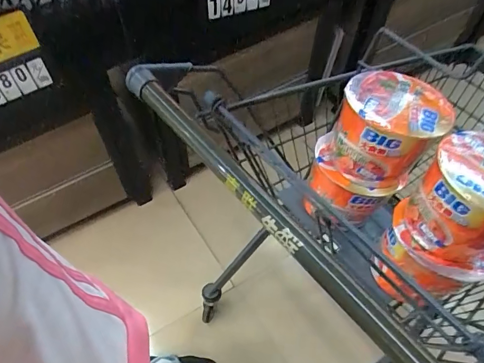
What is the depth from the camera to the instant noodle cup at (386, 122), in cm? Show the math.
Edge pixels: (333, 125), (454, 125)
Real size across the view ≈ 17.4 cm
Size in pixels = 454 - 333 = 121 px
Focal length ≈ 380 px
Depth = focal length × real size / size in pixels = 380 × 17.4 / 121 = 54.6 cm
